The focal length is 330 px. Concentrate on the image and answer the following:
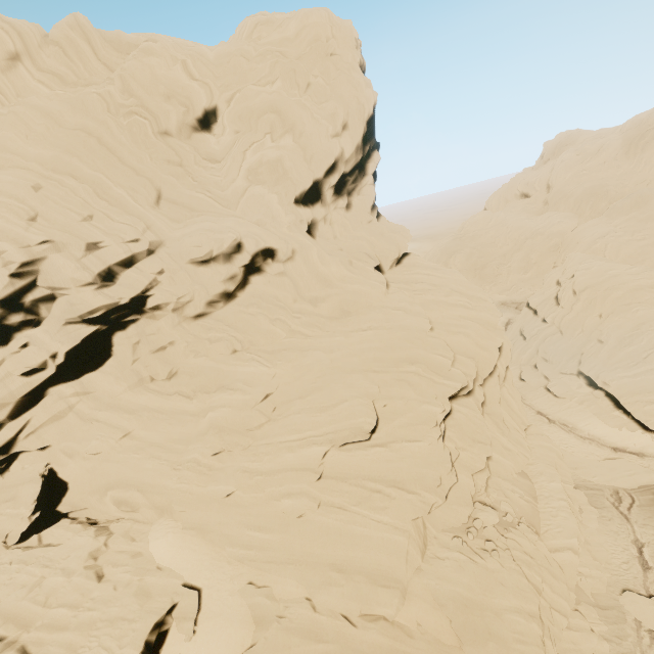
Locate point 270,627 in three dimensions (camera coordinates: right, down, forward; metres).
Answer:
(-2.35, 12.49, 13.57)

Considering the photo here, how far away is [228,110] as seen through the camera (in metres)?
24.5

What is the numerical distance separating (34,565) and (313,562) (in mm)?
13037

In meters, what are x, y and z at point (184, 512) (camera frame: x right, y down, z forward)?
(-7.48, 9.73, 17.16)

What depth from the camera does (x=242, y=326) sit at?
22344mm

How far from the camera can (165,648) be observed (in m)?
13.6

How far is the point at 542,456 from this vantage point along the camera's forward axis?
83.3ft

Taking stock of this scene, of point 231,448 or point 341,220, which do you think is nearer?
point 231,448

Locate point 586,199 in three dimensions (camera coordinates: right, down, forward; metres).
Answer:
(54.61, -26.82, 68.94)

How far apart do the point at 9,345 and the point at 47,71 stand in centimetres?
2116

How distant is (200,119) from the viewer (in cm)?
2486

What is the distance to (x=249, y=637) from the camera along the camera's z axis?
44.6 ft

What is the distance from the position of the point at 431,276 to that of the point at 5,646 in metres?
30.6

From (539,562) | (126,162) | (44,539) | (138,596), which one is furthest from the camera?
(126,162)

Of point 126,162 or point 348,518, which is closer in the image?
point 348,518

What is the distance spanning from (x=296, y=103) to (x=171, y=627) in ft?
100

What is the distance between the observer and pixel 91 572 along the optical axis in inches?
592

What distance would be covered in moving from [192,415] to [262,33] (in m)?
31.1

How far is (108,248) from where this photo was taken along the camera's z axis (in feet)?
63.0

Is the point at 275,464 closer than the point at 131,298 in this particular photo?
Yes

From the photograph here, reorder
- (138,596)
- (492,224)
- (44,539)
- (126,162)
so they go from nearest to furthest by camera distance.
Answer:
1. (138,596)
2. (44,539)
3. (126,162)
4. (492,224)

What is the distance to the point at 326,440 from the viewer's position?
1806 cm

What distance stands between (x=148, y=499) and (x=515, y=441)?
24.8 m
